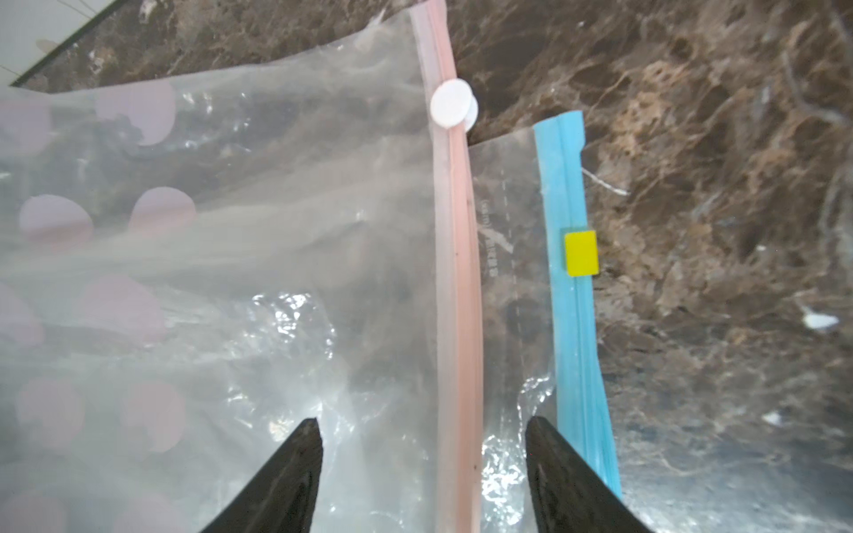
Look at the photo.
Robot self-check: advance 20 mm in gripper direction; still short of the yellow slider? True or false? True
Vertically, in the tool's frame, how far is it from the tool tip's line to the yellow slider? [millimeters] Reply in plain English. Shift 43 mm up to line up.
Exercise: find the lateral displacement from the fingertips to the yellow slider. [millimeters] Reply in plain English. About 56 mm to the right, I think.
